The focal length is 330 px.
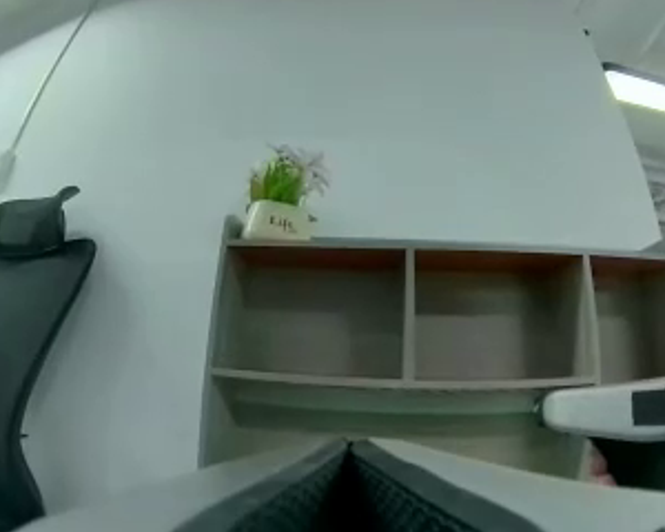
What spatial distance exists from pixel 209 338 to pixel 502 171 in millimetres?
705

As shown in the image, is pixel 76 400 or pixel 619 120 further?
pixel 619 120

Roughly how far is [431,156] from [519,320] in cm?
41.3

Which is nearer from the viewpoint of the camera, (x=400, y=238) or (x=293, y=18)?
(x=400, y=238)

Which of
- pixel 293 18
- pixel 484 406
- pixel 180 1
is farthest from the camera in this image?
pixel 180 1

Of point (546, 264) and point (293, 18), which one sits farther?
point (293, 18)

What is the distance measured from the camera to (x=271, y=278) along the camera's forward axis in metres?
0.67

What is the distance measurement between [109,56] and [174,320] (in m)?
1.08

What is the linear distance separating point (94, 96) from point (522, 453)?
5.071 ft

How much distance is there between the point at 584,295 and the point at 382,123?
583mm

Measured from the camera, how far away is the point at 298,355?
619 mm

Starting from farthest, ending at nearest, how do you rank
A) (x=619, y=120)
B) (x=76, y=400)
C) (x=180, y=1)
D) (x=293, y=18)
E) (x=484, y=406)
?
(x=180, y=1) > (x=293, y=18) > (x=619, y=120) > (x=76, y=400) > (x=484, y=406)

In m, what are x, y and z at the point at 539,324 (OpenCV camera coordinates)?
(0.413, 0.116, 0.591)

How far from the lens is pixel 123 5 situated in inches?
44.83

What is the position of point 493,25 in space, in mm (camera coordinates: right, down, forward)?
(510, -787, 885)

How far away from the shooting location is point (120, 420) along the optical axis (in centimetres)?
60.8

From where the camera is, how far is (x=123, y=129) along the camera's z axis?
2.833ft

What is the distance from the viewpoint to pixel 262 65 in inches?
34.74

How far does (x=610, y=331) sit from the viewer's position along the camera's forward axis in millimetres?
565

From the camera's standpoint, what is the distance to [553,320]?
57.7 centimetres

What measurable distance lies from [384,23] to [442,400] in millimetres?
1062

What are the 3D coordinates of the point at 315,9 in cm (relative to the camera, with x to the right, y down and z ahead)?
(-6.2, -84.8, 95.6)

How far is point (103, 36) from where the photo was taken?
1.07 meters
